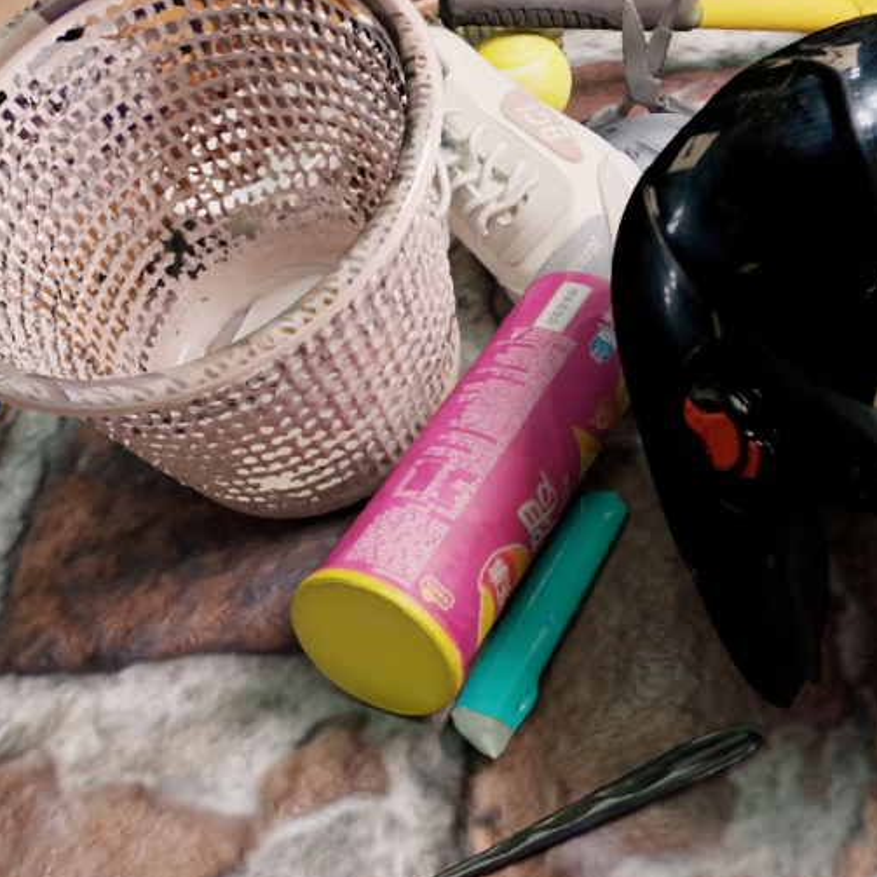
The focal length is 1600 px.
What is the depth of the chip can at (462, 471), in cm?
66.7
